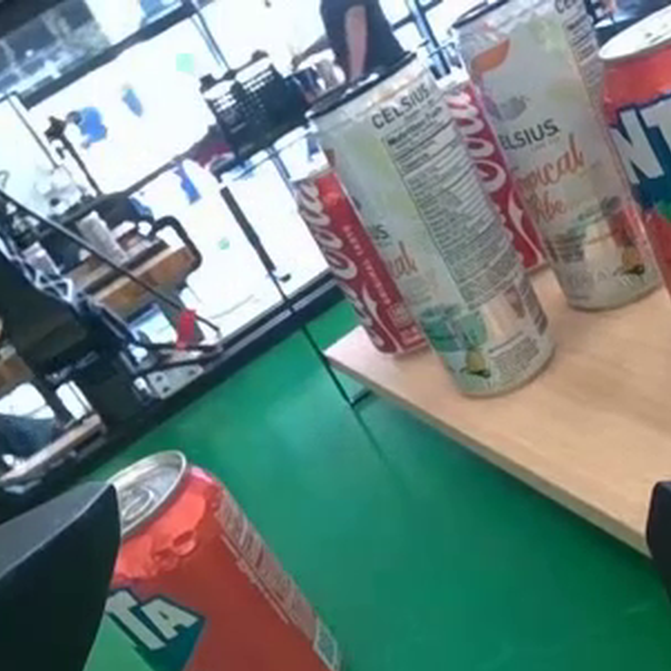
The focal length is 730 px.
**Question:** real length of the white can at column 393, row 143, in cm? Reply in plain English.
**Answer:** It comes to about 15.4 cm.

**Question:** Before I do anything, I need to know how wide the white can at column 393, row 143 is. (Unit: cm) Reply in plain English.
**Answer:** About 5.2 cm.

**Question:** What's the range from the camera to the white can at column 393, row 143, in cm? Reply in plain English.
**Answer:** It's about 29.5 cm away.

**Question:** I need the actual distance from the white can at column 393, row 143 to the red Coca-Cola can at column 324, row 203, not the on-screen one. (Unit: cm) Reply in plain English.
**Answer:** About 10.6 cm, straight-line.

